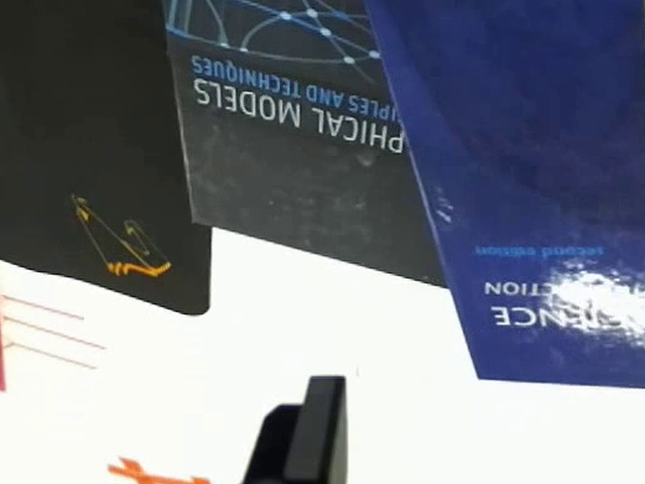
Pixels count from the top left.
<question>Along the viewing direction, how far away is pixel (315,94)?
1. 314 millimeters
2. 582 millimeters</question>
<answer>1.</answer>
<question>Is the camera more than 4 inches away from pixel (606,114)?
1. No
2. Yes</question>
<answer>2.</answer>
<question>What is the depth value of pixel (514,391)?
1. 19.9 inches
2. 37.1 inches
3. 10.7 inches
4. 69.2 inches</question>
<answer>1.</answer>
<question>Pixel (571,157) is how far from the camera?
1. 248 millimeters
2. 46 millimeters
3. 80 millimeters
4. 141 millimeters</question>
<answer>1.</answer>
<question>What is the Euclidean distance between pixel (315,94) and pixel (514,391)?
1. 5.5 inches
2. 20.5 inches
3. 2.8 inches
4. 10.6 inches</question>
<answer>4.</answer>
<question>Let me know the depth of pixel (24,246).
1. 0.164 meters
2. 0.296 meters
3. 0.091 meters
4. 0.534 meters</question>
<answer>4.</answer>
